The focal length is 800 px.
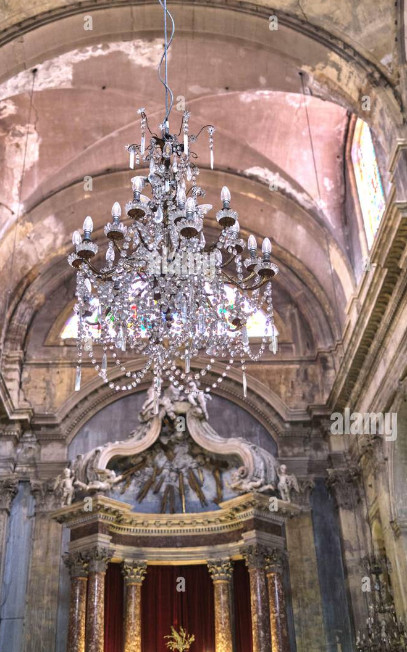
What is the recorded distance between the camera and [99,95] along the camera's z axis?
1330 cm

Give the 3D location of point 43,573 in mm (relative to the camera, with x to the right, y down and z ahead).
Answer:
(-2749, 4259, 13829)

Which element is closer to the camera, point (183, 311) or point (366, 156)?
point (183, 311)

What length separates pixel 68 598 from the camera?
13677 millimetres

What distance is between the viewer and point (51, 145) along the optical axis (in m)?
14.0

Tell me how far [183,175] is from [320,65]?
3.59 metres

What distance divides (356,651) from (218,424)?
15.4 ft

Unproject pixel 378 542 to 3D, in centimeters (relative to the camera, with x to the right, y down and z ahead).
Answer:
(281, 348, 1307)

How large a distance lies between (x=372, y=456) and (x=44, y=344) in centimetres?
699

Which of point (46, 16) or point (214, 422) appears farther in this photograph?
point (214, 422)

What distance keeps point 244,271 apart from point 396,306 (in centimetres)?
642

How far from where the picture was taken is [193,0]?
11.3 m

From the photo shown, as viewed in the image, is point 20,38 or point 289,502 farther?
point 289,502

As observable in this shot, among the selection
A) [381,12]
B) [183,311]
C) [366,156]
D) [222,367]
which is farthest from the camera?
[222,367]

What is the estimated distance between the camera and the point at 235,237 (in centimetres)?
821

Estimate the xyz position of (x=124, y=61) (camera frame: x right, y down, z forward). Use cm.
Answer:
(-126, -422, 1252)

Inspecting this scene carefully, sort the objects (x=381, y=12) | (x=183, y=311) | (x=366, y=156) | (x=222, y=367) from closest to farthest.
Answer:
(x=183, y=311) < (x=381, y=12) < (x=366, y=156) < (x=222, y=367)

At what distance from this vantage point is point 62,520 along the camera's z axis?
13344mm

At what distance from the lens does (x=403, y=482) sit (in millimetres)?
11584

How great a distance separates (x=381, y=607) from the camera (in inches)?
460

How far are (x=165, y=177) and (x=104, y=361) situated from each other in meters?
2.08

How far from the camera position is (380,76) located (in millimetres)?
10891

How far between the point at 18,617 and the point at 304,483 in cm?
545
